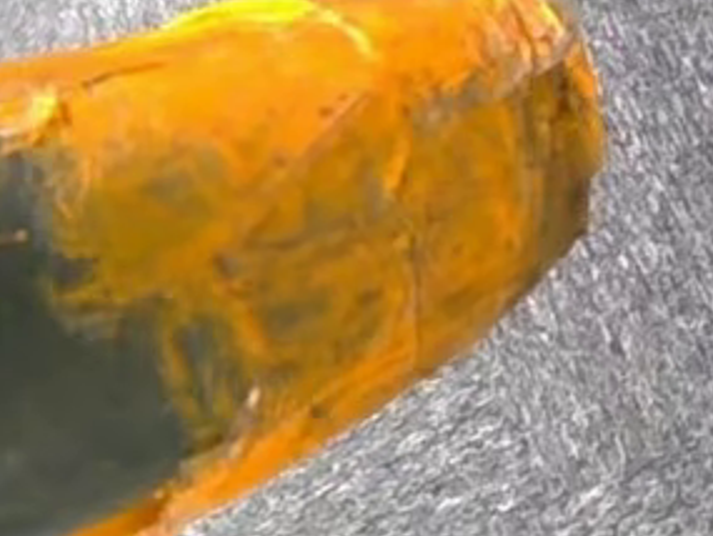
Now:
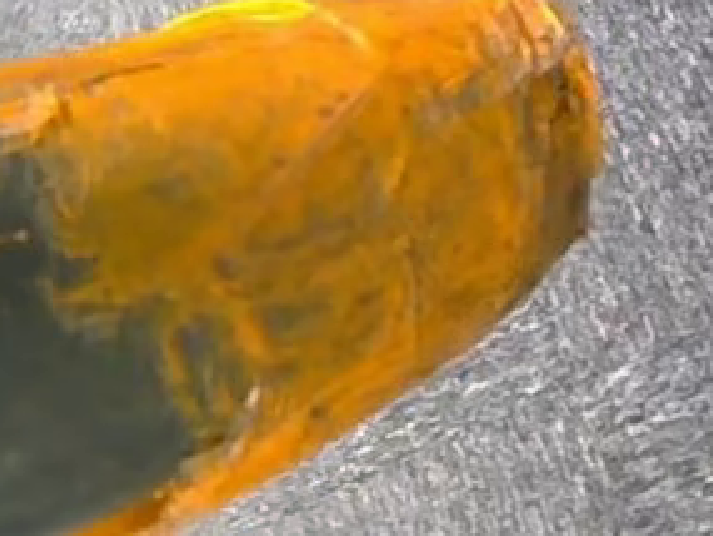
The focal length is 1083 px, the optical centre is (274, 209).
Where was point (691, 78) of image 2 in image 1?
[658, 204]
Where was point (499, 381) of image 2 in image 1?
[471, 498]
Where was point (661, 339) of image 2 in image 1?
[632, 460]
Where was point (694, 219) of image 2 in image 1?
[662, 341]
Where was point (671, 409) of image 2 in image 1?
[643, 531]
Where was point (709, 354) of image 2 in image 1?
[680, 477]
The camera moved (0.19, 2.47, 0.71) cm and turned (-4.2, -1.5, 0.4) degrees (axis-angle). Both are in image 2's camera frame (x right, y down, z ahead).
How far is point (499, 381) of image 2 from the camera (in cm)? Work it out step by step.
Match in image 1: (471, 498)
Lens distortion: small
With the camera's turn undone = (471, 498) rotated by (4.2, 1.5, -0.4) degrees = (499, 414)
Parallax in y = 414 - 381 = 33 px
Pixels from centre = 414 - 209 = 205 px
Depth = (focal length × move down - pixels from centre × move ahead) / parallax = (1083 × 2.47 - 205 × 0.71) / 33 = (2675.01 - 145.55) / 33 = 2529.46 / 33 = 76.7 cm
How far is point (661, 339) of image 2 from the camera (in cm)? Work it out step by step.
Match in image 1: (632, 460)
Lens distortion: small
With the camera's turn undone = (632, 460) rotated by (4.2, 1.5, -0.4) degrees = (660, 377)
Parallax in y = 377 - 339 = 38 px
Pixels from centre = 377 - 209 = 168 px
Depth = (focal length × move down - pixels from centre × move ahead) / parallax = (1083 × 2.47 - 168 × 0.71) / 38 = (2675.01 - 119.28) / 38 = 2555.73 / 38 = 67.3 cm
